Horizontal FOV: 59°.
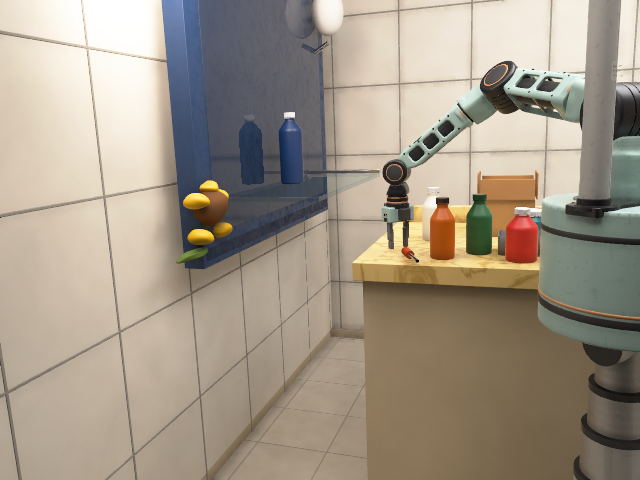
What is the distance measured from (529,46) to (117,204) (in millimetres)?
2257

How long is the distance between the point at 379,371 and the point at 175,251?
75.6 centimetres

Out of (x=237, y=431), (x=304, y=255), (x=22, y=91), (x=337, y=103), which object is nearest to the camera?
(x=22, y=91)

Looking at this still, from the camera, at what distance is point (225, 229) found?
180.7 cm

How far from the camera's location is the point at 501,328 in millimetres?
1595

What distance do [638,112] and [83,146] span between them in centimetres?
125.4

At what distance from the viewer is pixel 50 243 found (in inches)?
52.24

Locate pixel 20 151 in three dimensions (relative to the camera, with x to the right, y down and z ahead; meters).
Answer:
(-0.660, -0.195, 1.239)

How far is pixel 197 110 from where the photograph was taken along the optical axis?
168.9cm

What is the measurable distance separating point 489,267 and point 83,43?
3.960 ft

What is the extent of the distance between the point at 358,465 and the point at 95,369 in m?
1.120

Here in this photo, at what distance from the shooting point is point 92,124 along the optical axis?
1450 millimetres

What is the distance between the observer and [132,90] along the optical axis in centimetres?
160.0

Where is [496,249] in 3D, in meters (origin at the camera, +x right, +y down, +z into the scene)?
(0.549, 0.030, 1.751)

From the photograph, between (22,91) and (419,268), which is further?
(419,268)

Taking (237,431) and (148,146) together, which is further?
(237,431)

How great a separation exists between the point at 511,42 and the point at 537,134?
0.487 meters

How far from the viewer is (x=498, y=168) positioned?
3.013 metres

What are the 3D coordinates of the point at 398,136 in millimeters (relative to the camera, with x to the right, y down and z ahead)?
(439, -579, 3147)

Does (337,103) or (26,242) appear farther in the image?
(337,103)

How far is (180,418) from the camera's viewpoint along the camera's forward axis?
1.881 m

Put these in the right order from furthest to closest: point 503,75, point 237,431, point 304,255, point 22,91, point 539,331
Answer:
point 304,255, point 237,431, point 539,331, point 503,75, point 22,91

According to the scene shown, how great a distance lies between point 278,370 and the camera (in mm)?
2687
